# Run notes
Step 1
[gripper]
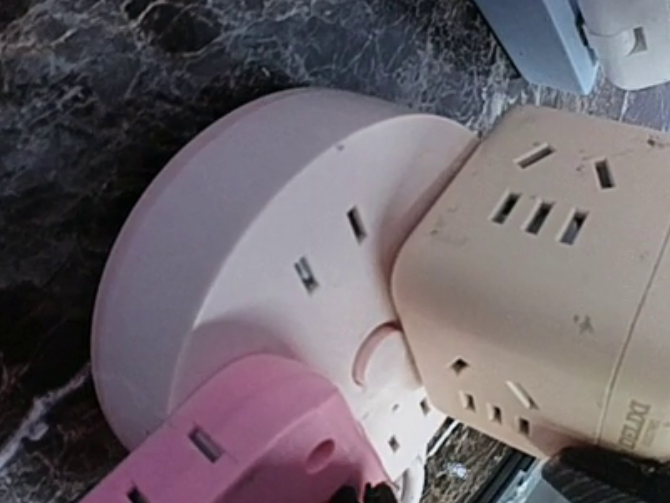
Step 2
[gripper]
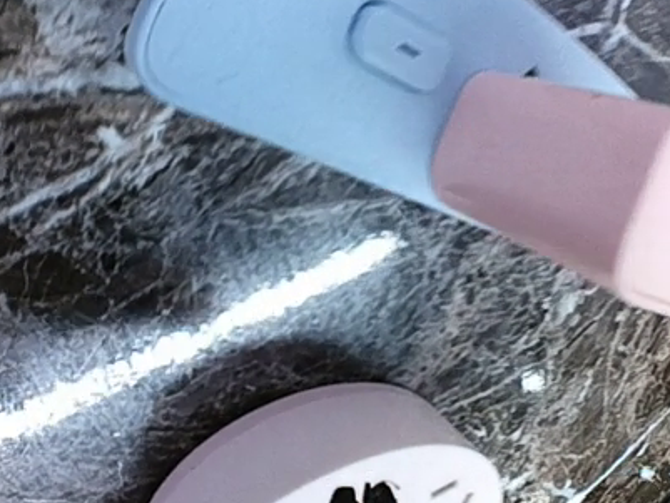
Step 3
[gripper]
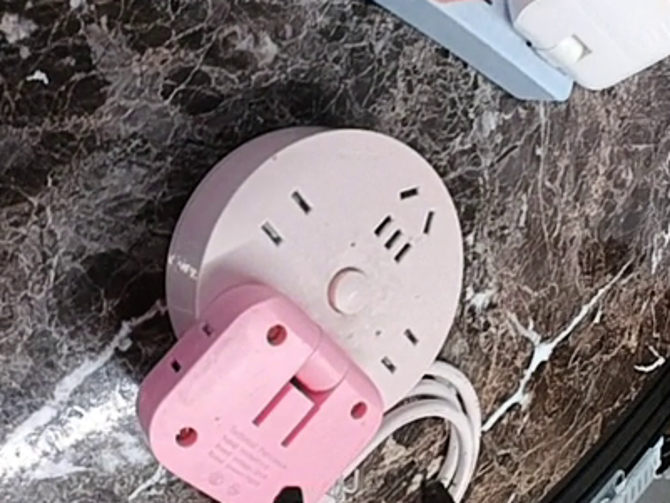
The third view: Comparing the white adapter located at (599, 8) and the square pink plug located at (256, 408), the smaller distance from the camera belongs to the square pink plug.
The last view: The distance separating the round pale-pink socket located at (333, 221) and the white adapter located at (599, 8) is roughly 12 cm.
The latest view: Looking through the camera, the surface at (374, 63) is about 20 cm away.
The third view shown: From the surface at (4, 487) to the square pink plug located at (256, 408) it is 9 cm.
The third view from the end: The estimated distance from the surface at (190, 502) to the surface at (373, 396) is 5 cm.
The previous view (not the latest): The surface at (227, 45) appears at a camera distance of 7 cm.
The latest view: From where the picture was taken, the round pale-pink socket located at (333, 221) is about 17 cm away.
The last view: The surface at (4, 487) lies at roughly 16 cm from the camera.
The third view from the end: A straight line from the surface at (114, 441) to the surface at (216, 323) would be 5 cm long.
